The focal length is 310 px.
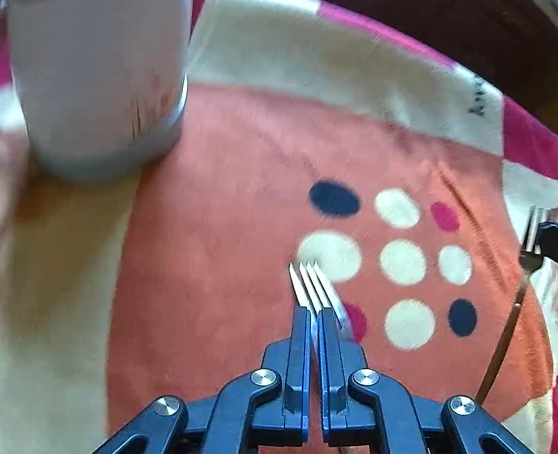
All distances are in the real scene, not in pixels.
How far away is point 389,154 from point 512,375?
8.36 inches

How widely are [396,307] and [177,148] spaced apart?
168 mm

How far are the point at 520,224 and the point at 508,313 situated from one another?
12.5 centimetres

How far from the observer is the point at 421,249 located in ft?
0.67

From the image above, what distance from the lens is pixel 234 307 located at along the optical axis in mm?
150

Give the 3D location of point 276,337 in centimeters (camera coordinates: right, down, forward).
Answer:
(-0.2, 5.5, 14.9)

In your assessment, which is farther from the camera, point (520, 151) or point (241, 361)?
point (520, 151)

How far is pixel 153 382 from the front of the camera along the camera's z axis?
0.12 meters

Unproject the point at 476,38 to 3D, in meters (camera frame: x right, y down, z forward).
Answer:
(0.637, -0.653, 0.748)

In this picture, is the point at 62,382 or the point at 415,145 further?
the point at 415,145

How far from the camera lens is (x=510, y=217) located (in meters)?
0.27

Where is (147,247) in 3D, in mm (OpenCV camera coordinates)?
(-68, 10, 151)

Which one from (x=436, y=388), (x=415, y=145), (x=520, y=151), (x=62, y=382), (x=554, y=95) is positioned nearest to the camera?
(x=62, y=382)

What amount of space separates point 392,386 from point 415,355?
0.370ft

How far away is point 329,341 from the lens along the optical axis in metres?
0.10

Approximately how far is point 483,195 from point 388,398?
10.68 inches

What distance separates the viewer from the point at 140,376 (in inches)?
4.79

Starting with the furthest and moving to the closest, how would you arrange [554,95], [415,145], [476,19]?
[554,95] > [476,19] > [415,145]

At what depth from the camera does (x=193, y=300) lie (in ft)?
0.48

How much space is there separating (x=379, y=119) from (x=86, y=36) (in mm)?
230

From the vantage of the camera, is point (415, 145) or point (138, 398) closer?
point (138, 398)

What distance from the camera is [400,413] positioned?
6.1 cm

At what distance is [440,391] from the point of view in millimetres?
158
